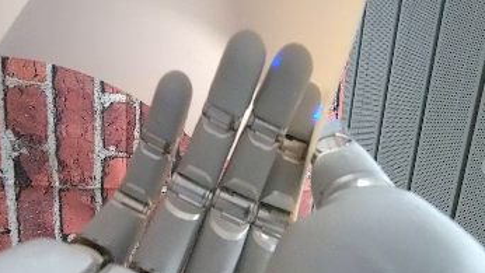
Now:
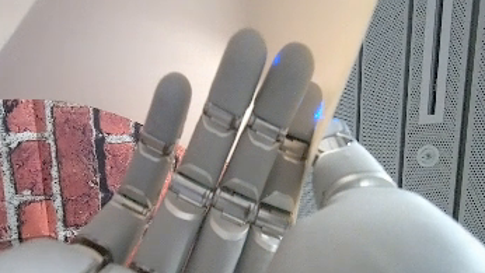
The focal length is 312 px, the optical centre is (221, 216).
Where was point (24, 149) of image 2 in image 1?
[114, 109]
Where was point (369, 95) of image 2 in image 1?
[437, 100]
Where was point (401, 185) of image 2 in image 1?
[454, 193]
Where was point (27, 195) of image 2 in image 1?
[112, 150]
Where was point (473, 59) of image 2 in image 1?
out of view
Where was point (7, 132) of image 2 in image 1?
[103, 92]
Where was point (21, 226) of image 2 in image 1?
[104, 177]
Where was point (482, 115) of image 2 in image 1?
out of view
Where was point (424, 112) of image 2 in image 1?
out of view
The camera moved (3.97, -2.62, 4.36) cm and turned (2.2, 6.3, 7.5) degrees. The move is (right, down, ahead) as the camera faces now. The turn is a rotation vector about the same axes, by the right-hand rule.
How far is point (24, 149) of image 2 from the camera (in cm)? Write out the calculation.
Match in image 1: (114, 109)
Lens distortion: small, but non-square pixels can throw off triangulation
Depth ≈ 48.8 cm
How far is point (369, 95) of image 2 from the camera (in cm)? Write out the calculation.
Match in image 1: (437, 100)
Lens distortion: small, but non-square pixels can throw off triangulation
Depth ≈ 126.2 cm
